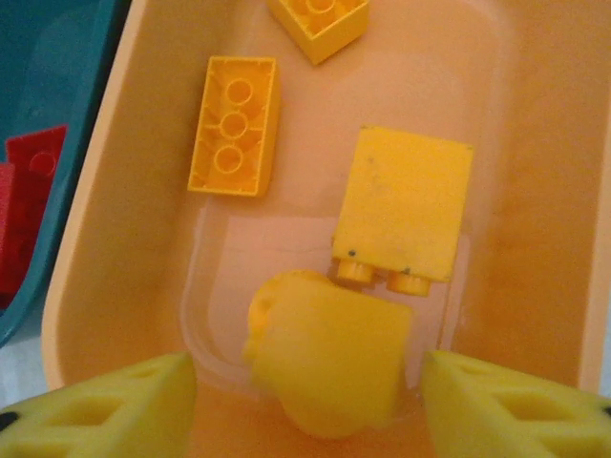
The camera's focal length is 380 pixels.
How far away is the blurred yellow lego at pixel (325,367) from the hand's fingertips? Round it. 2 centimeters away.
